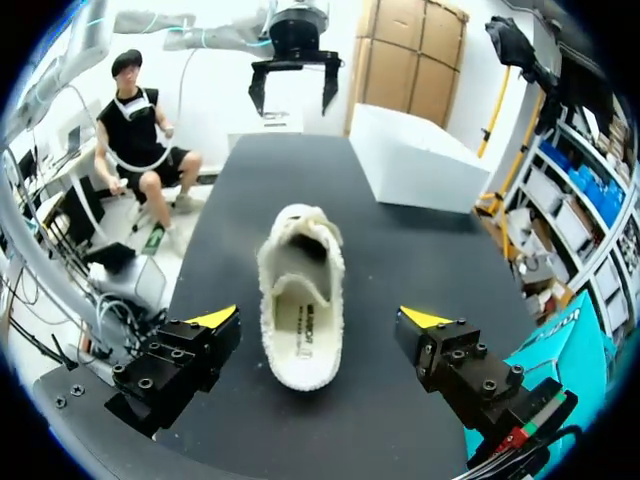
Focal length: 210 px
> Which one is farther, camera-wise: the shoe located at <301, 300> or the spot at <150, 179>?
The spot at <150, 179>.
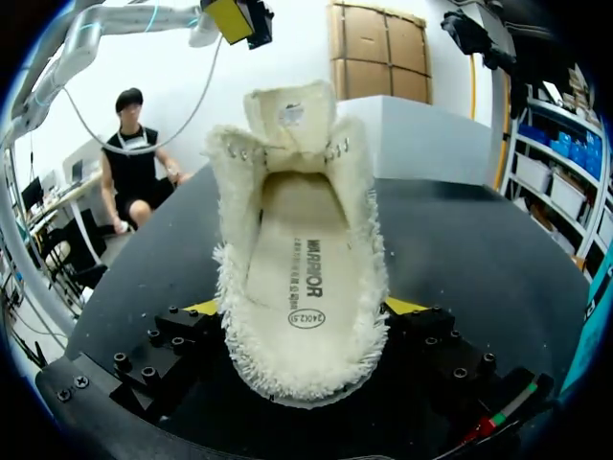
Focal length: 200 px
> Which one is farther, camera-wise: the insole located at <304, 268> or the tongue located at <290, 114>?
The tongue.
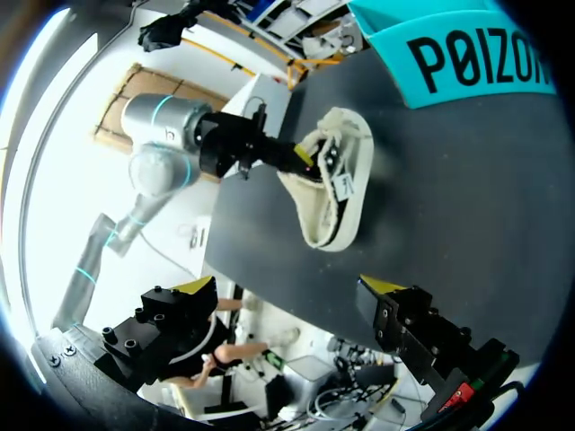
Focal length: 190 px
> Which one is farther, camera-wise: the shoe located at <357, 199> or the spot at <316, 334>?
The spot at <316, 334>.
